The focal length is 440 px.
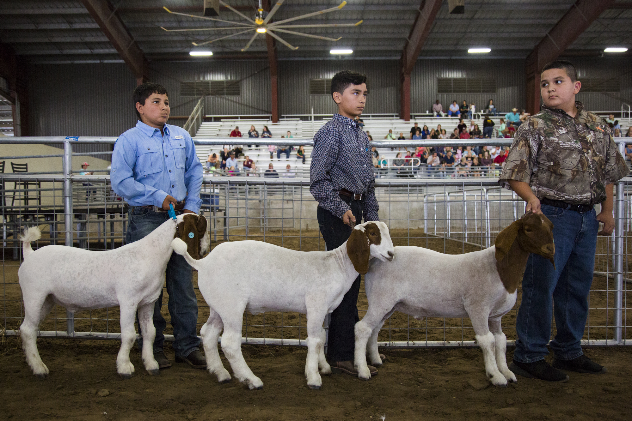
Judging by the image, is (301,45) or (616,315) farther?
(301,45)

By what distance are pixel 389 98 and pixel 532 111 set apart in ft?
26.7

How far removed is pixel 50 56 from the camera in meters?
25.4

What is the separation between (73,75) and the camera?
85.6ft

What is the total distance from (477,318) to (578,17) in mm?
22108

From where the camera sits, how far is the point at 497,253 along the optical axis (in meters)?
2.76

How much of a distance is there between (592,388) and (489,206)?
7.80 meters

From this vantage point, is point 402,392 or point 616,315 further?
point 616,315

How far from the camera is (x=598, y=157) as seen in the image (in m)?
2.99

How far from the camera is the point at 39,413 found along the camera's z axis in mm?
2480

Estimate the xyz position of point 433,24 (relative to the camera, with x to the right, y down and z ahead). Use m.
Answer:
(5.98, -9.45, 22.39)

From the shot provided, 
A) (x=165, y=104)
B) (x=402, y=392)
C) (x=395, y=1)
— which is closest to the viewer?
(x=402, y=392)

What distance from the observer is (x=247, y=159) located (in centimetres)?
1920

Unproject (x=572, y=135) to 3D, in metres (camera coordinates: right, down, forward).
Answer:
(1.73, -0.51, 2.98)

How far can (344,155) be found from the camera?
3.11 metres

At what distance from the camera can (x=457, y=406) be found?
2.60 metres

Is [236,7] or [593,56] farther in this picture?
[593,56]

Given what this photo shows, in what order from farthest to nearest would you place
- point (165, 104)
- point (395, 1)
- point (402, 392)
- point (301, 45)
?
point (301, 45) → point (395, 1) → point (165, 104) → point (402, 392)

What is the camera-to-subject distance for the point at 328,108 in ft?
88.3

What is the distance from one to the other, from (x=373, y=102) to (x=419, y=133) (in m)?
5.36

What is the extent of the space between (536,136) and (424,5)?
19.5 metres

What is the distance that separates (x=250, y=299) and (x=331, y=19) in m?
21.5

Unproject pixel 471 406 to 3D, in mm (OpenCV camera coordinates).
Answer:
(912, 1149, 2584)
